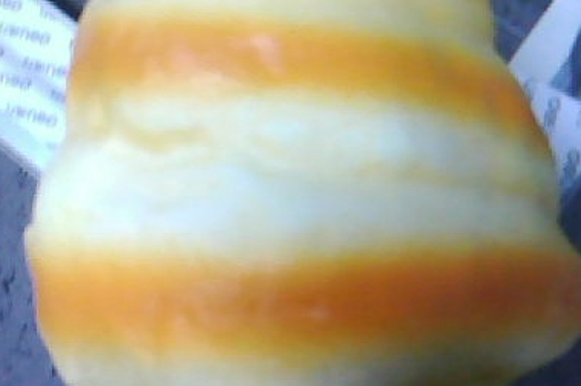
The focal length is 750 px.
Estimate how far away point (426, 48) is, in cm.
9.9
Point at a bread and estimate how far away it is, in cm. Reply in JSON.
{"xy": [301, 255], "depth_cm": 8.7}
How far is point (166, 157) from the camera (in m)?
0.091
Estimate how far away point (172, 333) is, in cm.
8.9
